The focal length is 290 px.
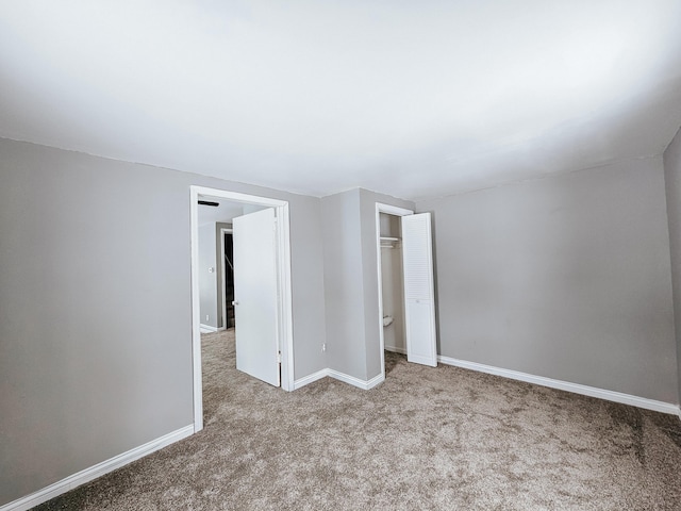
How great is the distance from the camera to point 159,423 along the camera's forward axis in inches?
90.7

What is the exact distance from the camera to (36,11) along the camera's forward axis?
0.94 metres

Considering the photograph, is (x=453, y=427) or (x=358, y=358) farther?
(x=358, y=358)

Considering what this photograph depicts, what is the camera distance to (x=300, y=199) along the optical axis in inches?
136

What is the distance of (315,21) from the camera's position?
3.42 feet

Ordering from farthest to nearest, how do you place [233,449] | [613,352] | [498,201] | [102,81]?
[498,201], [613,352], [233,449], [102,81]

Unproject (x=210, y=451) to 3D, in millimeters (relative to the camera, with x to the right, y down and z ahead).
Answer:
(-985, 1483, 2213)

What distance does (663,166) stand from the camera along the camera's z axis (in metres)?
2.53

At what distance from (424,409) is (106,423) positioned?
252 cm

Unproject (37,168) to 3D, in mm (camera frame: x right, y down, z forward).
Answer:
(-1949, -558, 1886)

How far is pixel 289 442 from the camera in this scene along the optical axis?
229 cm

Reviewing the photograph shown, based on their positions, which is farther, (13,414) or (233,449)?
(233,449)

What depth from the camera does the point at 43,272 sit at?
1872 millimetres

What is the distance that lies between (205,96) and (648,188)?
3598 millimetres

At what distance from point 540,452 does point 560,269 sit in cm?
181

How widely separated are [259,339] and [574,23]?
361 cm

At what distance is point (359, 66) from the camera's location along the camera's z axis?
128cm

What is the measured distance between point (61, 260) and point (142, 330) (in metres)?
0.71

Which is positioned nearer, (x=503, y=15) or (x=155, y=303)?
(x=503, y=15)

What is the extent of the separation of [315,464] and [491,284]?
8.93 ft

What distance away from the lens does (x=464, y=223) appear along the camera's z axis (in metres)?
3.72

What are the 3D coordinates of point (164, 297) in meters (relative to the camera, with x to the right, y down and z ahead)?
(-1.43, 0.34, 2.38)

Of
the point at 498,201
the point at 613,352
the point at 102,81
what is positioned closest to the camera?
the point at 102,81
